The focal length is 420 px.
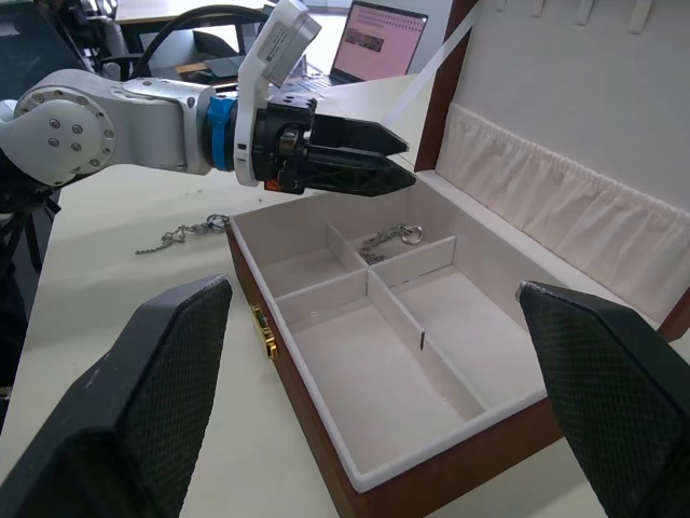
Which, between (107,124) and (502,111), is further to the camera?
(502,111)

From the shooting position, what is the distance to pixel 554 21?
266 mm

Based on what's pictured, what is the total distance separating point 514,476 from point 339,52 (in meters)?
1.194

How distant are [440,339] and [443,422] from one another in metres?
0.062

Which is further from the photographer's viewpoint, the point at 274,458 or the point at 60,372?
the point at 60,372

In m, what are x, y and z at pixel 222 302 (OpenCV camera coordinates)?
(-0.027, 0.010, 0.095)

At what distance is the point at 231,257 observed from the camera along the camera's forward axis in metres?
0.371

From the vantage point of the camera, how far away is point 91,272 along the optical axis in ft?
1.183

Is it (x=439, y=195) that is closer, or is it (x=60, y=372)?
(x=60, y=372)

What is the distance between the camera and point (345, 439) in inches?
8.99

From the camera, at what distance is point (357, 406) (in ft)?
0.795

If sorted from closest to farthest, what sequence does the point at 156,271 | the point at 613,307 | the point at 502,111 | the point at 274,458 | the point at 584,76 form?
the point at 613,307 < the point at 274,458 < the point at 584,76 < the point at 502,111 < the point at 156,271

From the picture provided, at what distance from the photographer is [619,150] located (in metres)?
0.240

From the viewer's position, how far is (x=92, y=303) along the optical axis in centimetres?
32.8

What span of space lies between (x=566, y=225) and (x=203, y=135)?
0.248 metres

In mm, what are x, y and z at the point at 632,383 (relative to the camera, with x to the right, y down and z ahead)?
(45, 20, 65)

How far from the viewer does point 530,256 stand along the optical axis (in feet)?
0.898

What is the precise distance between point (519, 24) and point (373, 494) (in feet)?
1.001

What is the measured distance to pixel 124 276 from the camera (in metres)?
0.353

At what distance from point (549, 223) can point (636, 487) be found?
244 millimetres

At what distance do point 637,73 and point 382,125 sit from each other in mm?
170

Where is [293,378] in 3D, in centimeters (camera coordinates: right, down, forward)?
(-2.5, 6.1, 21.5)

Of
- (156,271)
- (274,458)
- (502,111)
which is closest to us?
(274,458)
